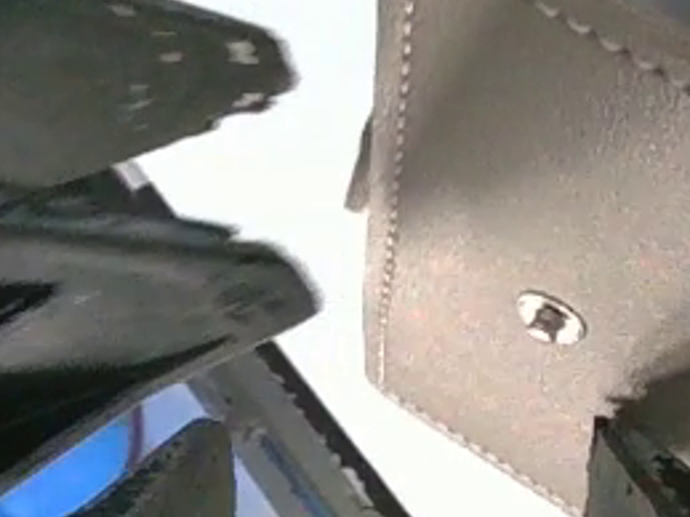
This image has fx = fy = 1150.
the spot at pixel (326, 361) camera distance: 14 in
range to the spot at pixel (30, 62): 8 in
the spot at pixel (265, 369) distance from viewpoint: 16 in
line length the spot at pixel (416, 307) to the spot at pixel (30, 62): 4 in
the spot at pixel (51, 201) depth estimate: 6 in
the spot at pixel (558, 329) distance to camera: 5 in
line length the spot at pixel (265, 369) to the spot at pixel (558, 185): 12 in
the spot at pixel (558, 185) vs the spot at pixel (416, 307) nearer: The spot at pixel (558, 185)
